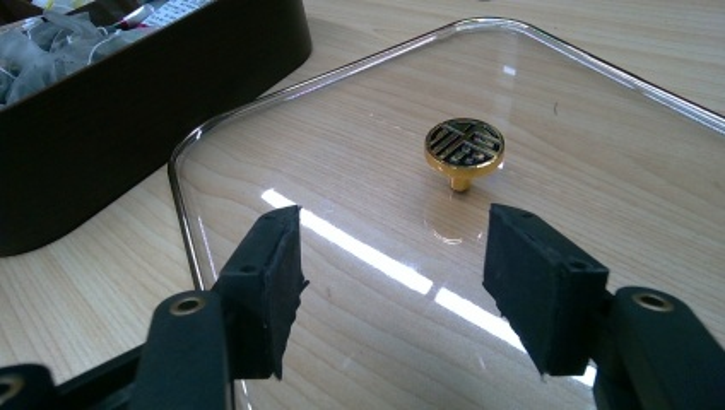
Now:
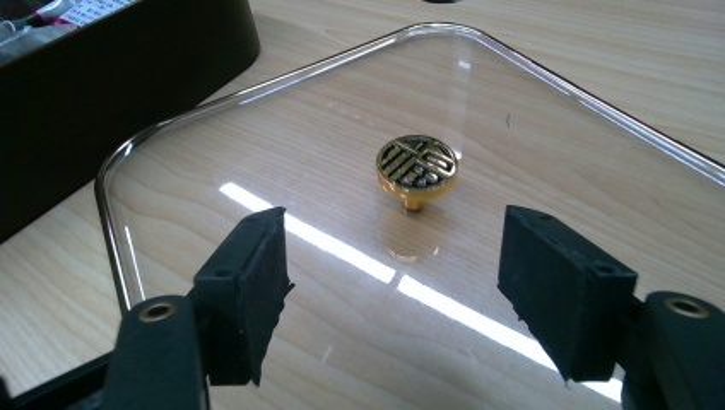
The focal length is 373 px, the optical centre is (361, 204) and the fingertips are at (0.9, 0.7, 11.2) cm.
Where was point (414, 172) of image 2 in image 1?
[461, 152]
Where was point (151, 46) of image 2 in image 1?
[216, 45]
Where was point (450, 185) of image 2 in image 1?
[496, 164]
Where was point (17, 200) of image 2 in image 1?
[105, 179]
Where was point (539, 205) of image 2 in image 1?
[587, 189]
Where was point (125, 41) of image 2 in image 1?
[195, 41]
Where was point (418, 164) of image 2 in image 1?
[465, 145]
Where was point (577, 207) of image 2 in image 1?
[629, 191]
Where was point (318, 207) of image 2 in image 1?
[367, 188]
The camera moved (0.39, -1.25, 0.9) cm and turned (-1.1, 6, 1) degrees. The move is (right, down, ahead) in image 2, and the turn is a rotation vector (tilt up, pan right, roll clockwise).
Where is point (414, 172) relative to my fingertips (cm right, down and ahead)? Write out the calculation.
Match in image 1: (461, 152)
Lens distortion: small
With the camera's turn undone = (461, 152) rotated by (1.1, -6, -1) degrees = (419, 145)
Shift in y = 145 − 172 = -27 px
Pixels from centre = 145 − 204 = -59 px
Depth = (focal length × move down − pixels from centre × move ahead) / shift = (373 × (-1.25) − (-59) × 0.9) / (-27) = (-466.25 − (-53.1)) / (-27) = -413.15 / (-27) = 15.3 cm
Right of the camera = (x − centre x) × depth / focal length = (414 − 361) × 15.3 / 373 = 2.2 cm
Down from the camera = (y − centre y) × depth / focal length = (172 − 204) × 15.3 / 373 = -1.3 cm
From the fingertips = (right, down, depth) − fingertips = (2.2, -1.3, 15.3) − (0.9, 0.7, 11.2) = (1.3, -2.0, 4.1) cm
If I closed now, would that point be between the fingertips? no
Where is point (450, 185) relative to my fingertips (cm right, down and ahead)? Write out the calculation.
Match in image 1: (496, 164)
Lens distortion: small
With the camera's turn undone = (496, 164) rotated by (1.1, -6, -1) degrees = (453, 156)
Shift in y = 156 − 185 = -29 px
Pixels from centre = 156 − 204 = -48 px
Depth = (focal length × move down − pixels from centre × move ahead) / shift = (373 × (-1.25) − (-48) × 0.9) / (-29) = (-466.25 − (-43.2)) / (-29) = -423.05 / (-29) = 14.6 cm
Right of the camera = (x − centre x) × depth / focal length = (450 − 361) × 14.6 / 373 = 3.5 cm
Down from the camera = (y − centre y) × depth / focal length = (185 − 204) × 14.6 / 373 = -0.7 cm
From the fingertips = (right, down, depth) − fingertips = (3.5, -0.7, 14.6) − (0.9, 0.7, 11.2) = (2.6, -1.4, 3.4) cm
If I closed now, would that point be between the fingertips? no
